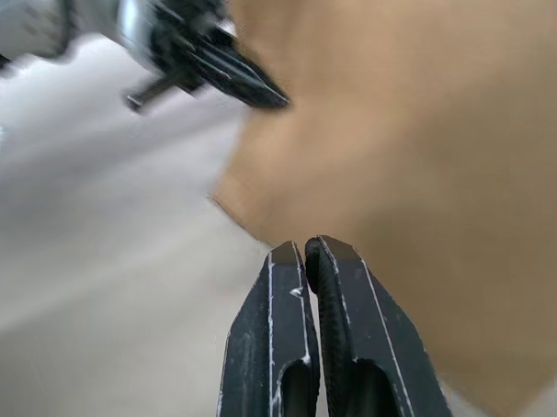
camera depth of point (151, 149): 0.295 meters
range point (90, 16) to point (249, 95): 0.123 meters
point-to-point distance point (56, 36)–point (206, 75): 0.105 meters
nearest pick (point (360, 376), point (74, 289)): Point (360, 376)
